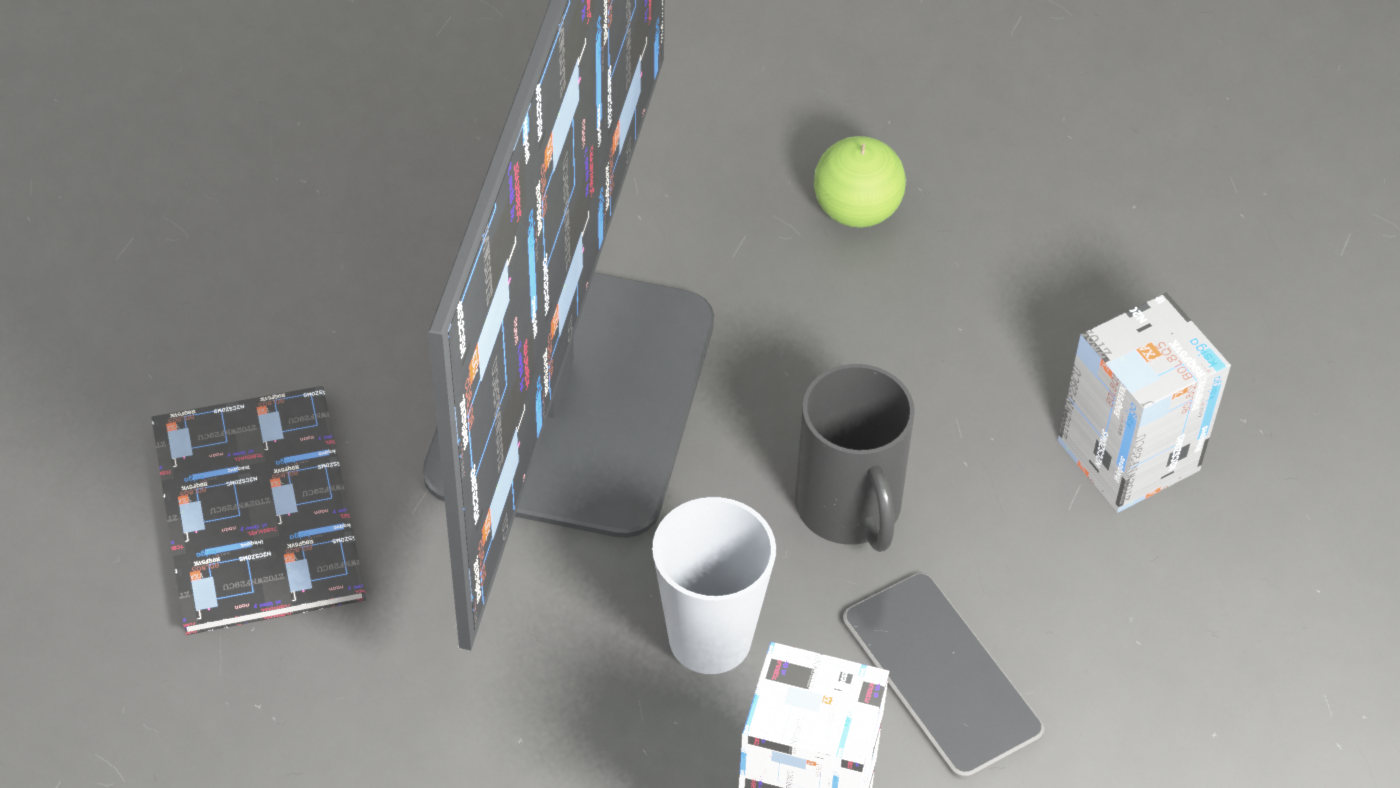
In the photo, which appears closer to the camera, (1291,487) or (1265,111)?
(1291,487)

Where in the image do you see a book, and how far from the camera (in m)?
(256, 510), 1.878 m

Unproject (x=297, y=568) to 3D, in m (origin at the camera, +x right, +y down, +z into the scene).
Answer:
(-0.274, 0.119, 1.851)

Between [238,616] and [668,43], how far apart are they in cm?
61.5

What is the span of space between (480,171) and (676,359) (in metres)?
0.239

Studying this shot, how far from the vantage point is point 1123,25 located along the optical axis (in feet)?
7.176

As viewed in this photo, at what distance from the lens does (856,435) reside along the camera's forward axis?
190.3cm

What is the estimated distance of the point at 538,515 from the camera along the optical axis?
1.883 metres

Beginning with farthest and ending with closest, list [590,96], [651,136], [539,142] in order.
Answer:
[651,136] > [590,96] > [539,142]

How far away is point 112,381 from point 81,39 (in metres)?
0.344

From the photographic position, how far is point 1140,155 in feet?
6.904

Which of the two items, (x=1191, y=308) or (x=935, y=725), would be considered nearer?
(x=935, y=725)

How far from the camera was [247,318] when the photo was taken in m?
1.992

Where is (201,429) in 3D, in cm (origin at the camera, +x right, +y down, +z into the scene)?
(-35.1, 2.5, 191.8)

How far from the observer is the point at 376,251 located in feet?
6.667

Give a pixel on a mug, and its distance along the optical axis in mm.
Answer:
[848, 478], 1821 mm

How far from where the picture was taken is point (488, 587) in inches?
68.85

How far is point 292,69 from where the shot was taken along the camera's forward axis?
214.0 centimetres

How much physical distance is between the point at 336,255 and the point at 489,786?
1.521ft
